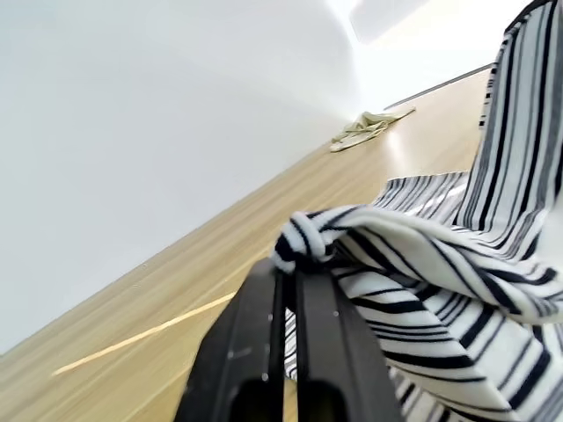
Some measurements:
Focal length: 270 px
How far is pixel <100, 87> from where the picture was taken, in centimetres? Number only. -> 57.9
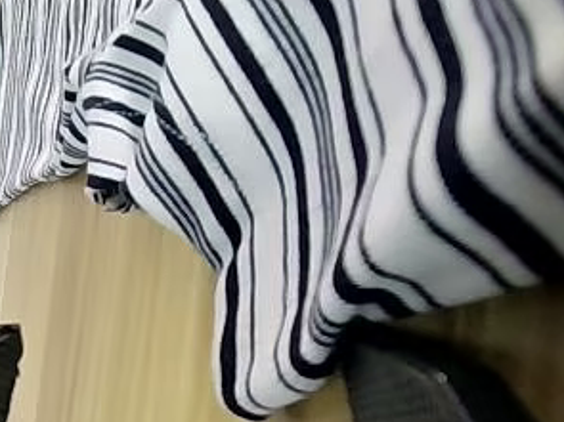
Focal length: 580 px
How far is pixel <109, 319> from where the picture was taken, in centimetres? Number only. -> 17.2
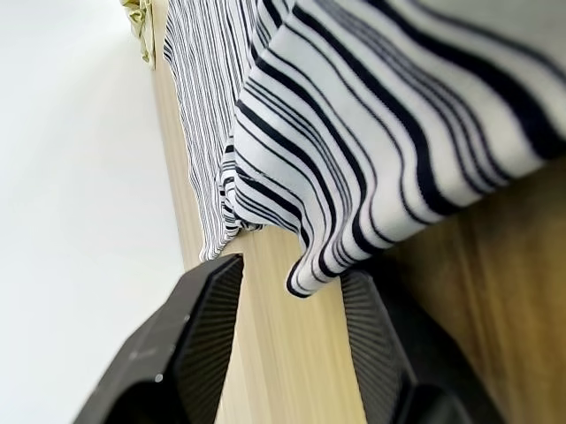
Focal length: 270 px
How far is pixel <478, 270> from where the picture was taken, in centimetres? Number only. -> 6.8
